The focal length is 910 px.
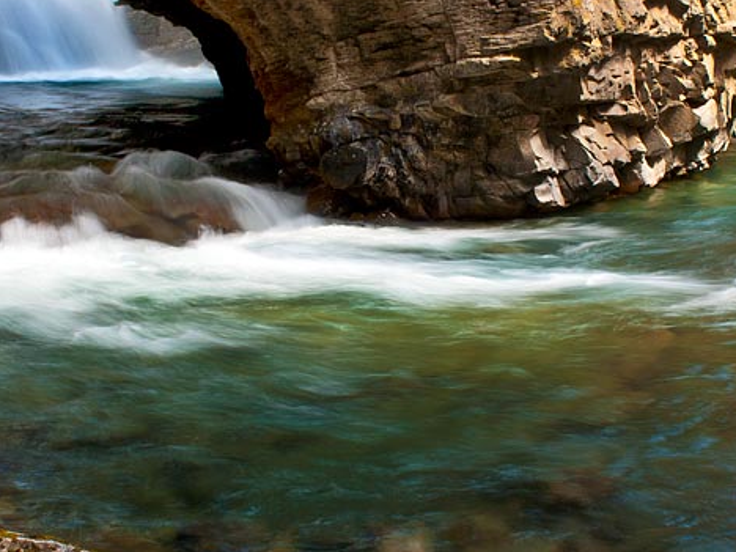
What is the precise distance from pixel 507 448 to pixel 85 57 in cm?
2748

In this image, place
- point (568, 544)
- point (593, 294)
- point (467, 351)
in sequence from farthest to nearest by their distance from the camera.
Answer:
point (593, 294) > point (467, 351) > point (568, 544)

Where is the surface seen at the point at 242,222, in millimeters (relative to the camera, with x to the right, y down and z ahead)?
(-1478, -638, 10705)

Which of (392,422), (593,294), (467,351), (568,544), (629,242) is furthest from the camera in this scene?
(629,242)

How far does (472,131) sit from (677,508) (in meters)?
6.67

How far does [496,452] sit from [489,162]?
6.11 metres

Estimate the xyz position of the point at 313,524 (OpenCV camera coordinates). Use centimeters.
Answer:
(-25, 112, 421)

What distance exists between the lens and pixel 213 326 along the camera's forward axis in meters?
7.28

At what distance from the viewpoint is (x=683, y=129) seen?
12614 millimetres

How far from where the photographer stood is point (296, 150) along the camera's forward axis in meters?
11.2

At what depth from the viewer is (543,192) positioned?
10718 mm

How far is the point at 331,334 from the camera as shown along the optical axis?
281 inches

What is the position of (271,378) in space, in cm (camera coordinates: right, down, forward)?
(-65, 68, 618)

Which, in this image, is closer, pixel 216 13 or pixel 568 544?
pixel 568 544

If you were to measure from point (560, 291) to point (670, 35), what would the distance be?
5352 mm

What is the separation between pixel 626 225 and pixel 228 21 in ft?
17.7

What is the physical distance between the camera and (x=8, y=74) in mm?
26473

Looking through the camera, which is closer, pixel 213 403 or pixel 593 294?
pixel 213 403

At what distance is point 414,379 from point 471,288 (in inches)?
89.2

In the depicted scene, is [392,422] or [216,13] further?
[216,13]

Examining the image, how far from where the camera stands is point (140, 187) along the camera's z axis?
11.0m

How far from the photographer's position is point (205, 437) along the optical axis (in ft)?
17.0

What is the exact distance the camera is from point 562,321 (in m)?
7.21
